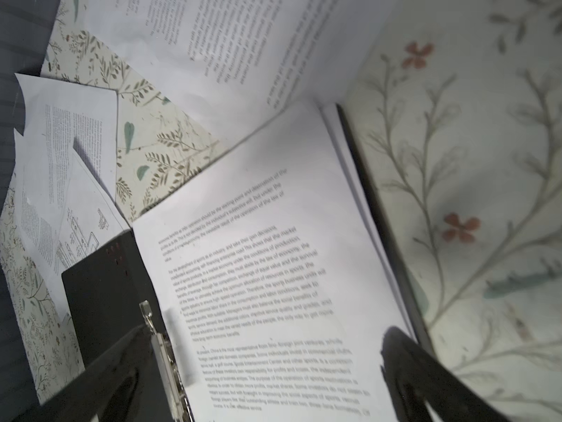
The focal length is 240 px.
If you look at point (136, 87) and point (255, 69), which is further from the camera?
point (136, 87)

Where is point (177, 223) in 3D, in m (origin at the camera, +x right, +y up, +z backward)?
(-0.093, -0.010, -0.206)

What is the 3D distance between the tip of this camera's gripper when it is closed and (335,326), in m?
0.066

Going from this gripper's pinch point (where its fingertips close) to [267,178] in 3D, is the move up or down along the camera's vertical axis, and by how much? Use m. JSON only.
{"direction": "up", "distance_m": 0.069}

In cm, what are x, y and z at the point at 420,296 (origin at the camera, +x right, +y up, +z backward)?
(6.9, -4.0, -12.2)

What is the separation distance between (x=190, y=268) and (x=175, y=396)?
0.125 meters

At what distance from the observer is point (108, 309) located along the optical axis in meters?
0.295

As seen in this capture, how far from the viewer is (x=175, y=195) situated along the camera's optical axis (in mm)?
204

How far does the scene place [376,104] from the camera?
0.120m

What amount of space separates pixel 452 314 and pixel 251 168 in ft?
0.432

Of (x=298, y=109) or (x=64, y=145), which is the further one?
(x=64, y=145)

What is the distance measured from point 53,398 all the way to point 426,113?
160 millimetres

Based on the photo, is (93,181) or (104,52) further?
(93,181)

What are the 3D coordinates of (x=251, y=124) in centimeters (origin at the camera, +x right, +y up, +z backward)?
(-2.0, 5.4, -15.7)

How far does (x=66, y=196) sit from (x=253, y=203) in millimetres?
333

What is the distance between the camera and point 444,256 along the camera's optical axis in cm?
11.5

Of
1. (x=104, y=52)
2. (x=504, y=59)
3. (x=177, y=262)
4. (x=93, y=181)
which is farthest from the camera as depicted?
(x=93, y=181)

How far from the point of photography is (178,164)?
0.198m

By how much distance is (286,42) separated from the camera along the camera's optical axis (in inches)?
5.40

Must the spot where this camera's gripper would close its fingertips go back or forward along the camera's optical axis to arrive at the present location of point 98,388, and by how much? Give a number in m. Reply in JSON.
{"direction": "back", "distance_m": 0.033}

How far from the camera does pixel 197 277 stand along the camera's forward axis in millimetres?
201

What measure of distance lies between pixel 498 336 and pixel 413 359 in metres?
0.058

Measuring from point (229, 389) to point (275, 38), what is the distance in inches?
9.70

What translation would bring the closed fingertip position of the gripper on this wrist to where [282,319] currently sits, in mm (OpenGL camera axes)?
(7, -20, -68)

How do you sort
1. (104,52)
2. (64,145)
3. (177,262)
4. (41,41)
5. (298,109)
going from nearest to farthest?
(298,109) → (177,262) → (104,52) → (64,145) → (41,41)

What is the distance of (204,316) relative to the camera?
7.92 inches

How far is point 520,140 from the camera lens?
0.322ft
